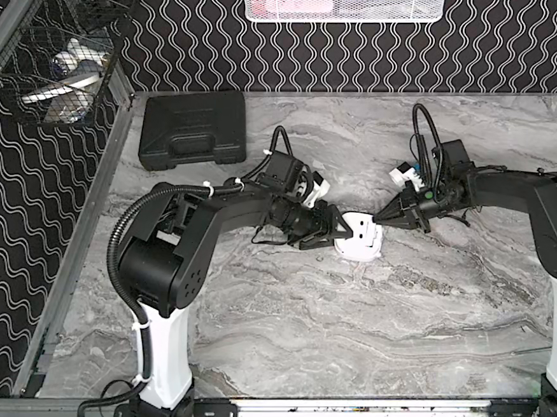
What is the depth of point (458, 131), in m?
1.167
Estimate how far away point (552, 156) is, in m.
1.112
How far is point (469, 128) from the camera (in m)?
1.162
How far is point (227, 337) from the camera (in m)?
0.853
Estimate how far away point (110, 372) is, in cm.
81.5
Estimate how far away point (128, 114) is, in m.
1.225
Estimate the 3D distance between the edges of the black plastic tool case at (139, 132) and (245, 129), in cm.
23.8
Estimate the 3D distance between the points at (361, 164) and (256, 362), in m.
0.477
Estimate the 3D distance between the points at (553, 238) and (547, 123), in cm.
68.4
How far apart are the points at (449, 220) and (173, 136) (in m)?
0.629
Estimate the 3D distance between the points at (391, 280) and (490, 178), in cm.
30.2
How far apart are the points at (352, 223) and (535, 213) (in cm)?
41.9
